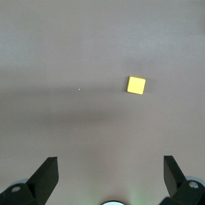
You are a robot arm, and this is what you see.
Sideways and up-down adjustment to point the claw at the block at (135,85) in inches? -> right by 2.2 inches, then up by 1.5 inches
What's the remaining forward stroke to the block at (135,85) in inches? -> 16.2 inches
